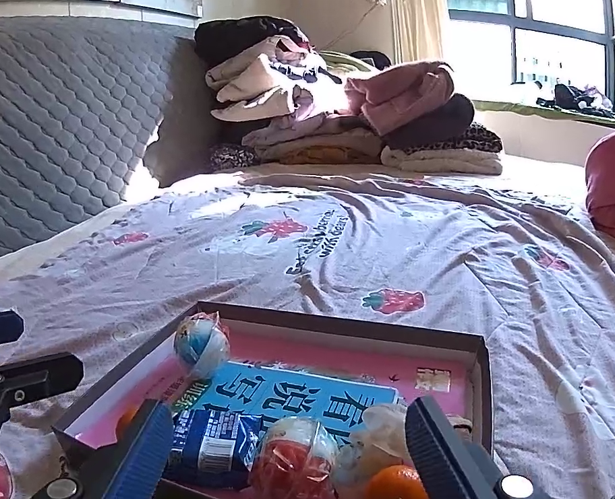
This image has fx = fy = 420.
estimated depth of pixel column 238, row 351 (inches): 15.7
pixel column 523, row 436 distance from pixel column 473, row 92 (inches): 117.8
pixel column 141, row 122 observed depth (inches): 45.0
pixel column 523, row 436 distance from lens (inches): 10.4
pixel column 473, row 92 depth value (inches): 107.7
pixel column 584, row 153 depth (inches): 92.6
less depth (pixel column 515, row 9 vs pixel column 557, row 411): pixel column 557, row 411
